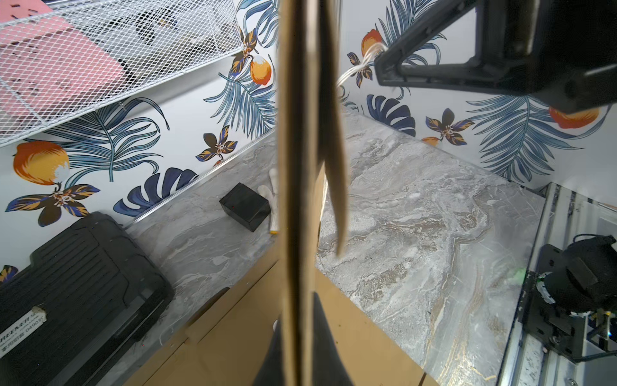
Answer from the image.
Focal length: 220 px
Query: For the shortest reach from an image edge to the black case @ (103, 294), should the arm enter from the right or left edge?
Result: left
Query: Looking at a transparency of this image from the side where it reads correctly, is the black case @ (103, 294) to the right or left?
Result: left
